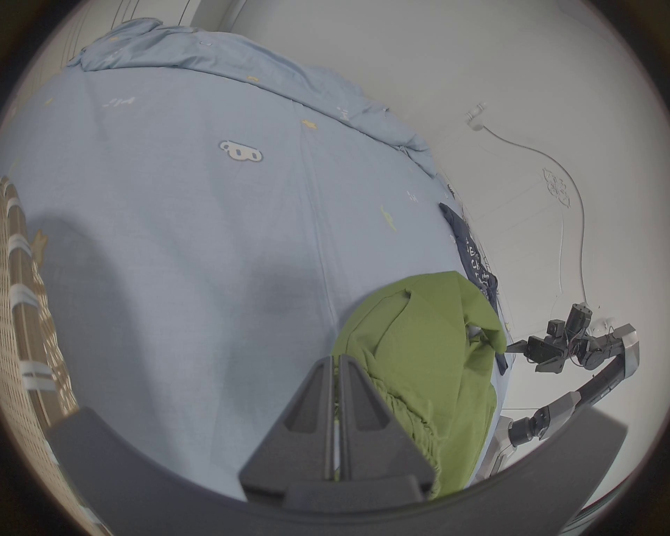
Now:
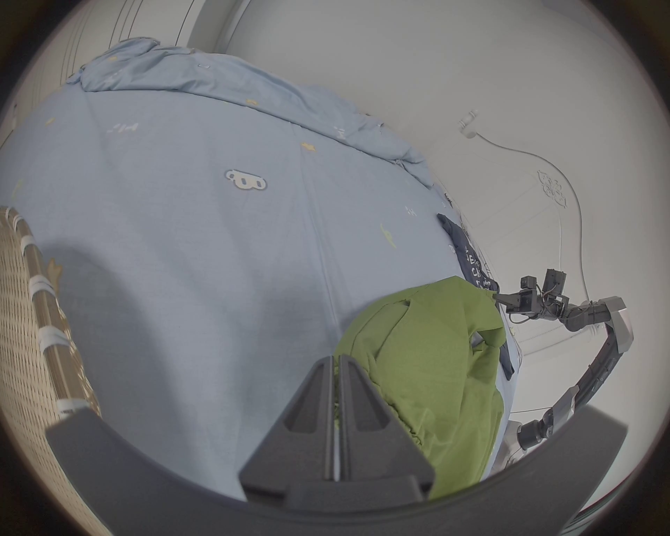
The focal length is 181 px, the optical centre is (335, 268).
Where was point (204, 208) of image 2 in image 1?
[195, 176]
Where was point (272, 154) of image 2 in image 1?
[271, 128]
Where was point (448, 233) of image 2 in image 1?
[450, 223]
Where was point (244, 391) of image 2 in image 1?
[224, 370]
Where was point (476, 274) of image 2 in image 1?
[475, 267]
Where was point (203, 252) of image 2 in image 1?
[190, 220]
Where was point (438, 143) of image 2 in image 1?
[443, 134]
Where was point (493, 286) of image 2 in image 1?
[491, 279]
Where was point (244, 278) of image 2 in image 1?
[231, 248]
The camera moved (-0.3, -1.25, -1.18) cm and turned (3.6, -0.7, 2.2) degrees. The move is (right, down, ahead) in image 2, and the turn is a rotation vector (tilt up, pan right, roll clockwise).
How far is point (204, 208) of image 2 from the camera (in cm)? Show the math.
Match in image 1: (195, 176)
Lens distortion: too large to triangulate
Estimated depth ≈ 14.6 cm
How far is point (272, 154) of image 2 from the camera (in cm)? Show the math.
Match in image 1: (271, 128)
Lens distortion: too large to triangulate
Estimated depth ≈ 24.4 cm
